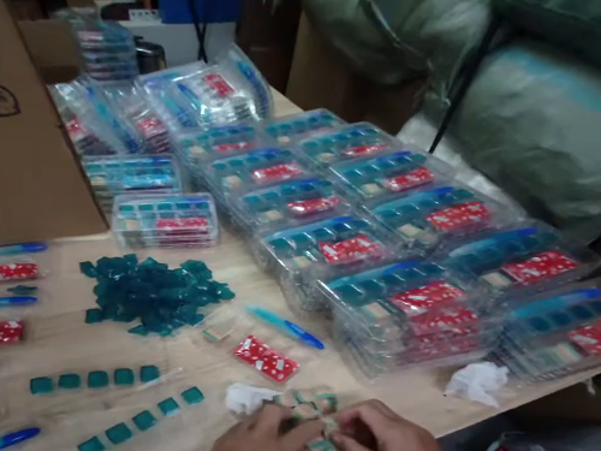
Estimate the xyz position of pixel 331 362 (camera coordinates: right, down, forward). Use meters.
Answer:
(0.037, 0.214, 0.422)

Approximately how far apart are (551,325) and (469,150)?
60.8 cm

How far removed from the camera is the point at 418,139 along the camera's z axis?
1.004 meters

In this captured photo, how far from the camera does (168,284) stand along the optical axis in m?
0.467

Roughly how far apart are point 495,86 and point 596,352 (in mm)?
631

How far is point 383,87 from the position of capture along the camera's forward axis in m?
1.211

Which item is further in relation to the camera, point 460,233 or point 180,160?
point 180,160

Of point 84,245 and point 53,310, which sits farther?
point 84,245

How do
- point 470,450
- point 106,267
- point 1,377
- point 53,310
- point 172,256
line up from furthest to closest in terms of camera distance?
point 470,450, point 172,256, point 106,267, point 53,310, point 1,377

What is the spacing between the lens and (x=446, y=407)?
15.82 inches

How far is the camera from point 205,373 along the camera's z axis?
379 mm

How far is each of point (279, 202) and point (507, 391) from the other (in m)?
0.406

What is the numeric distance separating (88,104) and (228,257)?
40.7 centimetres

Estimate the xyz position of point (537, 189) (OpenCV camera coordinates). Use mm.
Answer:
(407, -68, 786)

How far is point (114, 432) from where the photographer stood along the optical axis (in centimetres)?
28.9

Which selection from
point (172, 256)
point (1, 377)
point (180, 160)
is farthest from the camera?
point (180, 160)

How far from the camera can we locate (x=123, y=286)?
1.467ft

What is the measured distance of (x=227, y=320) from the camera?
44.1 centimetres

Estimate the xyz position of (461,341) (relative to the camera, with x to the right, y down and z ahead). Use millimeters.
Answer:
(174, 169, 420)

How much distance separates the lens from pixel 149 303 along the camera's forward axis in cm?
43.5

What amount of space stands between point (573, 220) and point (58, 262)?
2.826 feet

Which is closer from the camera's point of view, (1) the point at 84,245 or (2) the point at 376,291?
(2) the point at 376,291

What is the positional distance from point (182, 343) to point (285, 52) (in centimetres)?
144.0
